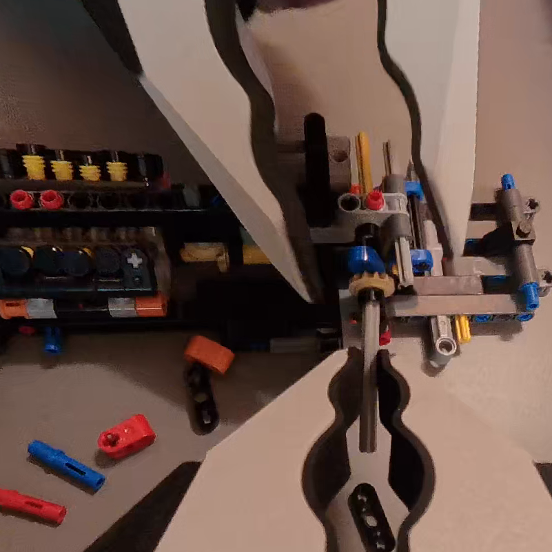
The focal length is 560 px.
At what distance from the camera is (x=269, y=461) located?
0.297ft

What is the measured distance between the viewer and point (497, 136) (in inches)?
9.78

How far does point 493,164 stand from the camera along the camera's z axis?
0.787ft

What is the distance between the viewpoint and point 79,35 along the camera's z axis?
0.279 meters

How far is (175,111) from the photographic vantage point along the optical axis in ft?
0.485

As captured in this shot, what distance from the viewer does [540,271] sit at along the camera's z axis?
202 millimetres

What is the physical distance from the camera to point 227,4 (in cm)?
15.2

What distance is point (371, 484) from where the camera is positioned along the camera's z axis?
0.167 meters

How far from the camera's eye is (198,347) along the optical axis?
187 millimetres
